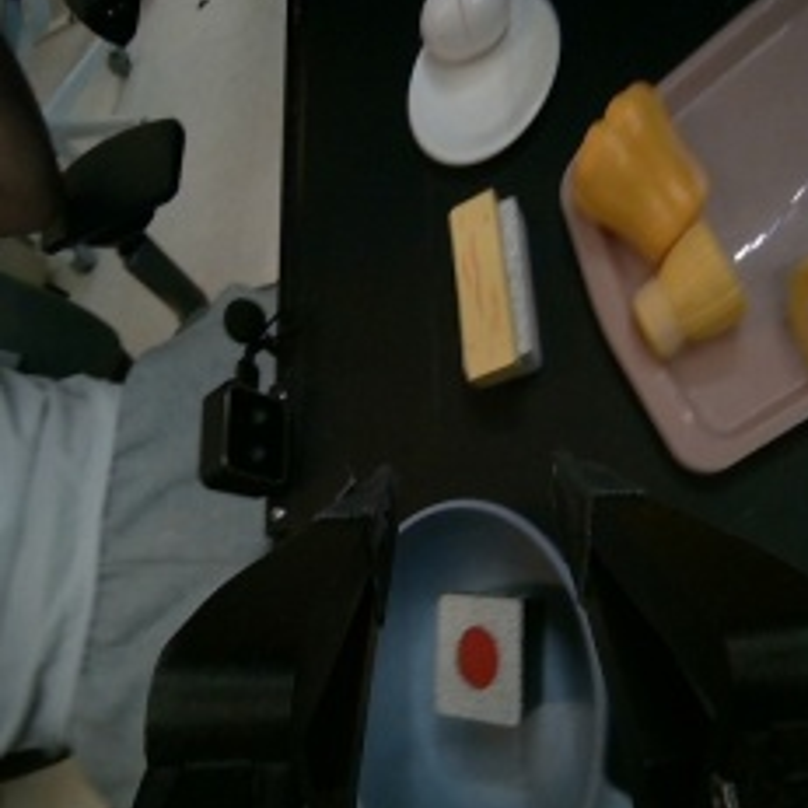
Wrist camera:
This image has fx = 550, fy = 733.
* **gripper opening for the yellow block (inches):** 1.5
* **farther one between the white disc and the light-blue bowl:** white disc
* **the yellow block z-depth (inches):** 11.4
